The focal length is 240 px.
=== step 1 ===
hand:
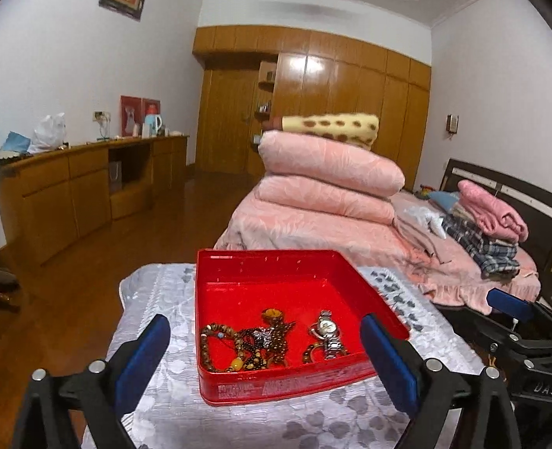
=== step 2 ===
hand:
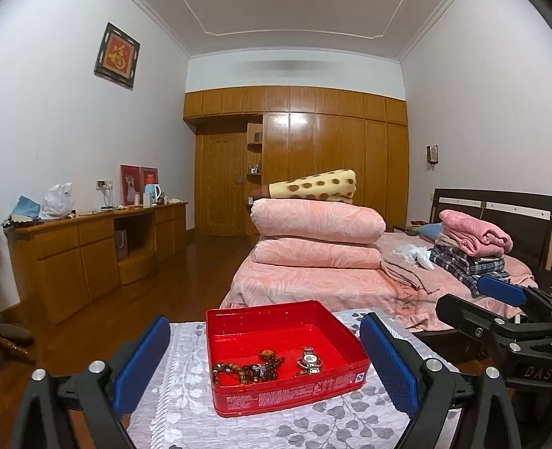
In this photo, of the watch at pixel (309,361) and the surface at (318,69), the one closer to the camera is the watch at pixel (309,361).
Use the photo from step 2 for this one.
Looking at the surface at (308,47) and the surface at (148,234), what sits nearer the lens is the surface at (148,234).
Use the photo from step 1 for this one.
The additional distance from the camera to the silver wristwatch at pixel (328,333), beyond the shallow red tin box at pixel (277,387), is 0.103 meters.
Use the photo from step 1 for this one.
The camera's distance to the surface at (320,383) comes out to 0.210 meters.
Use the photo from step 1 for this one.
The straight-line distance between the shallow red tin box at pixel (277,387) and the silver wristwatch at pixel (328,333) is 0.125 meters.
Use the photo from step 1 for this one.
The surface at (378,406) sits 0.204 meters from the camera.
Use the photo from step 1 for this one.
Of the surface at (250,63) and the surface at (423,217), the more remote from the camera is the surface at (250,63).
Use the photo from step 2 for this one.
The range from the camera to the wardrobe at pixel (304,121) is 3.331 meters.
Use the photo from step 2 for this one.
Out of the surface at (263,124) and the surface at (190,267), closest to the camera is the surface at (190,267).
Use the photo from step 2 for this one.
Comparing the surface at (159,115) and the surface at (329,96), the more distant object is the surface at (329,96).
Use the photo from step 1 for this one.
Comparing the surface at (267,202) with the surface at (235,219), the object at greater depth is the surface at (267,202).
